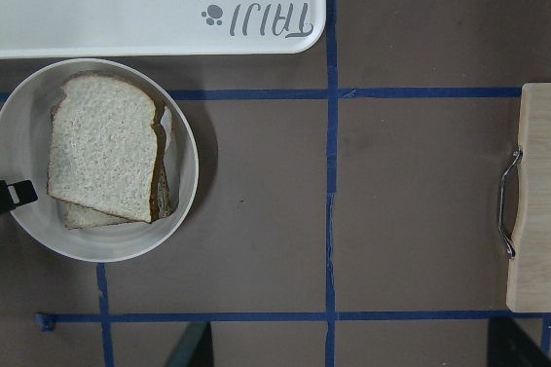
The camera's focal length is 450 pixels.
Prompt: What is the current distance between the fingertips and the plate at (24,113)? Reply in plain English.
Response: 42.1 centimeters away.

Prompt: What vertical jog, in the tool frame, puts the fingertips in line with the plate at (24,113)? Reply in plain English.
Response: Move 8.4 centimeters up.

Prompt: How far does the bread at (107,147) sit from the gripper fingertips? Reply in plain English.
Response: approx 33.7 centimeters

